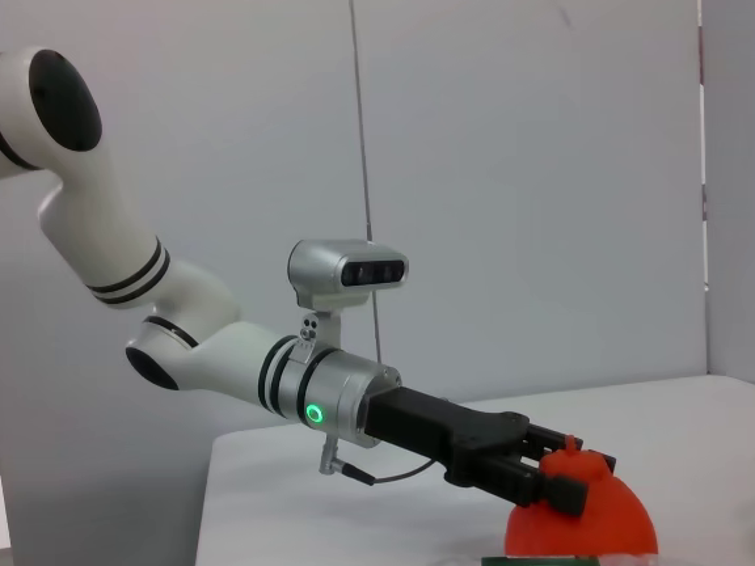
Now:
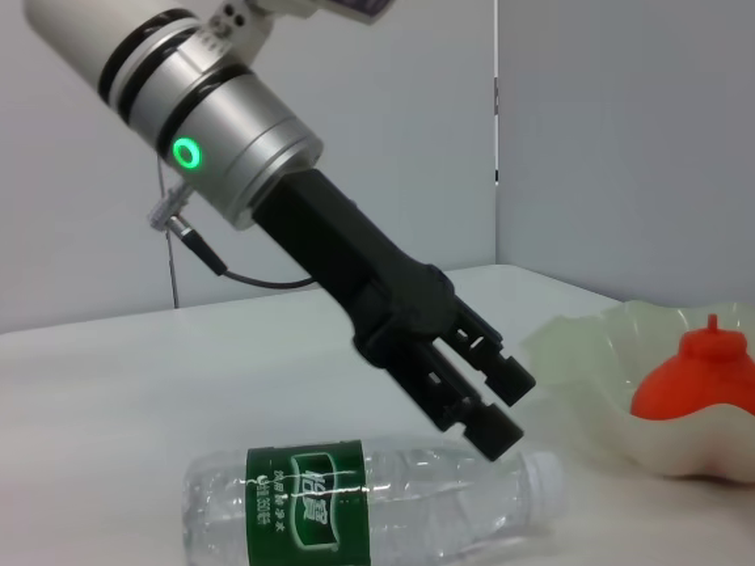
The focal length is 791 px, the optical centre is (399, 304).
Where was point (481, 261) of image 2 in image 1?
[688, 372]
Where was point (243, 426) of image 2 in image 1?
[457, 534]
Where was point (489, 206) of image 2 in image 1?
[698, 315]
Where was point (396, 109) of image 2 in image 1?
[598, 220]
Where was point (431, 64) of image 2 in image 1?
[634, 176]
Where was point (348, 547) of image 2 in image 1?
out of view
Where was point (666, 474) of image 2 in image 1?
out of view
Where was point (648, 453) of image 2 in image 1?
out of view
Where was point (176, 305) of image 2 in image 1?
hidden
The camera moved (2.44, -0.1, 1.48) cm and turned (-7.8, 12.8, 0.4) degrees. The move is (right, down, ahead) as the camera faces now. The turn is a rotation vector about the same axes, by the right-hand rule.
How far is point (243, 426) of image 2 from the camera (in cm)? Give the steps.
Match in image 1: (457, 534)
Lens distortion: small
Corrected for the turn = (457, 534) rotated by (7.8, -12.8, -0.4) degrees = (281, 422)
Shift in x = 281 - 243 = 38 px
Pixels from centre = 281 - 399 = -118 px
Depth = (focal length * move right - pixels from centre * move ahead) / shift = (791 * 2.44 - (-118) * 1.48) / 38 = (1930.04 - (-174.64)) / 38 = 2104.68 / 38 = 55.4 cm
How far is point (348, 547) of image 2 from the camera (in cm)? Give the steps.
Match in image 1: out of view, so can't triangulate
Depth ≈ 36.0 cm
